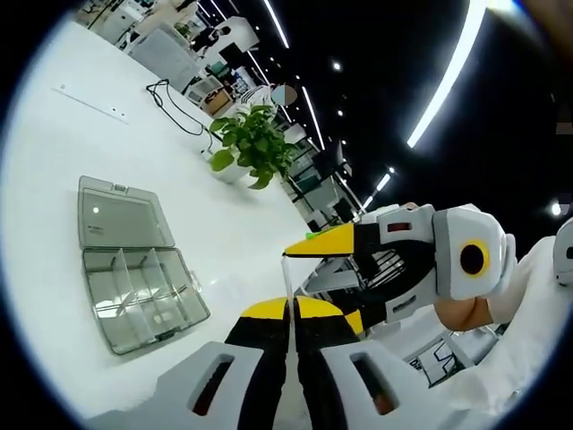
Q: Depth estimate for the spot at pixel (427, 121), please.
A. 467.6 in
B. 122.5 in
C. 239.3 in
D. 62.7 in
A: D. 62.7 in
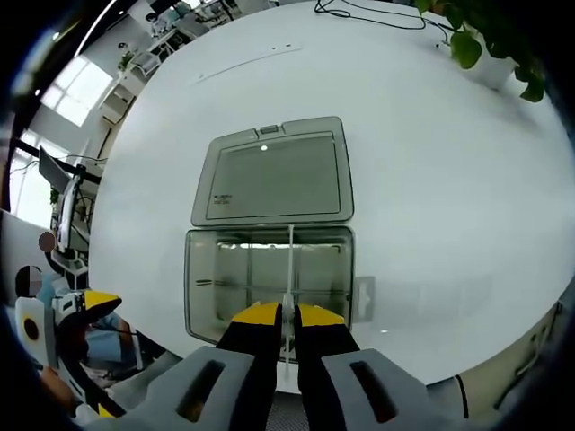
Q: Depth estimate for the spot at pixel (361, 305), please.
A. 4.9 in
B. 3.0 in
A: A. 4.9 in
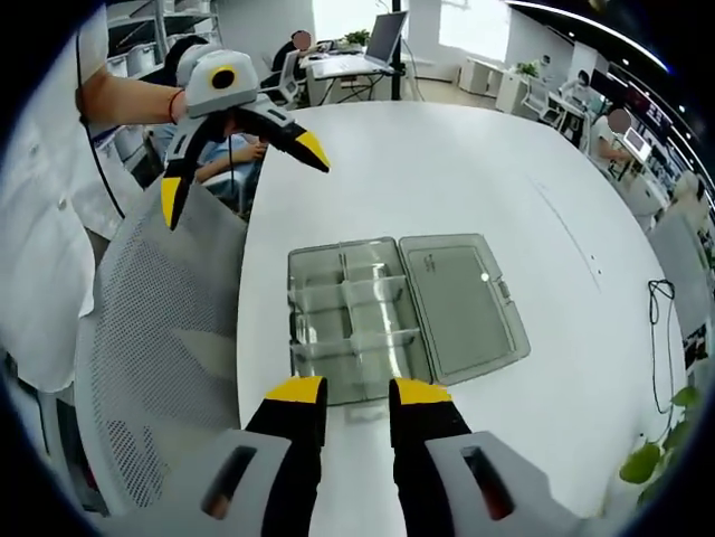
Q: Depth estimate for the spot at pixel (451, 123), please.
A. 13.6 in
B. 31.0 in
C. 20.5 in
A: C. 20.5 in
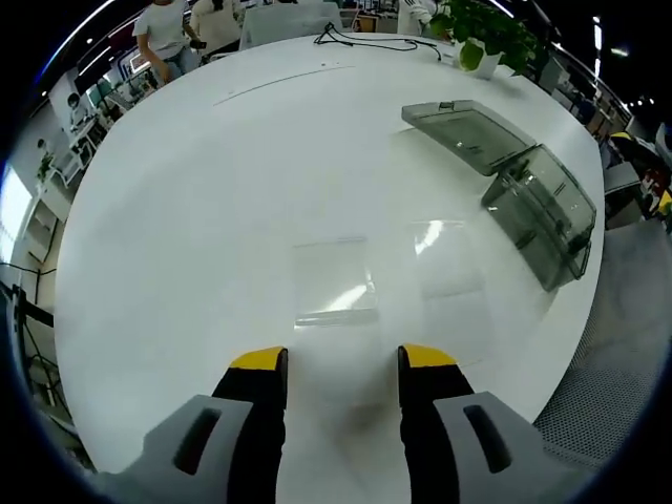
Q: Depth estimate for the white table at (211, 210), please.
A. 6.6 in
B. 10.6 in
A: A. 6.6 in
